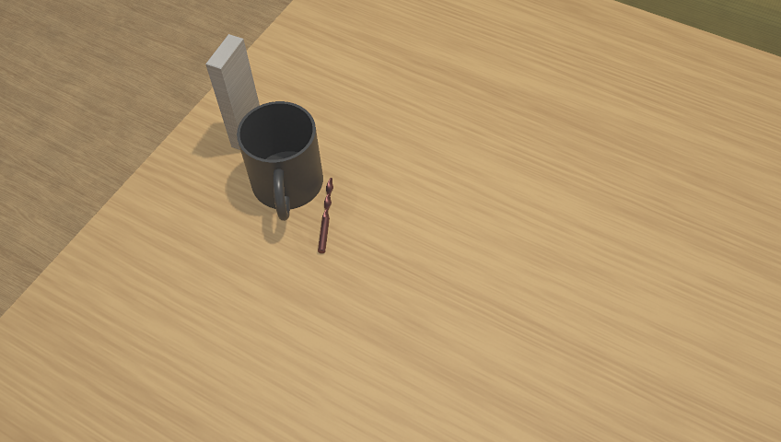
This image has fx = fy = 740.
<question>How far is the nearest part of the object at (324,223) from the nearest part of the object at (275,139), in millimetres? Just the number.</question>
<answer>6</answer>
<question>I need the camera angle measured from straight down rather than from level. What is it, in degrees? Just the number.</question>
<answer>33</answer>
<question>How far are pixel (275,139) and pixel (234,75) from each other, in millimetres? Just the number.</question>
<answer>85</answer>
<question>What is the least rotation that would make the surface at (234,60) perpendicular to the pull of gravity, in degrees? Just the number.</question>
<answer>89</answer>
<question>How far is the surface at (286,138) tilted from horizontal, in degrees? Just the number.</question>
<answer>90</answer>
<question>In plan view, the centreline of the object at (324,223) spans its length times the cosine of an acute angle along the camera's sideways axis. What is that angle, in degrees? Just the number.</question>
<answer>86</answer>
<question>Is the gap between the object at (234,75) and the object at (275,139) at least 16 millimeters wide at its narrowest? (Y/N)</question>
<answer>Y</answer>
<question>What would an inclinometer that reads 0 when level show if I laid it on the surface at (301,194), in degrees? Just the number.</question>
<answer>90</answer>
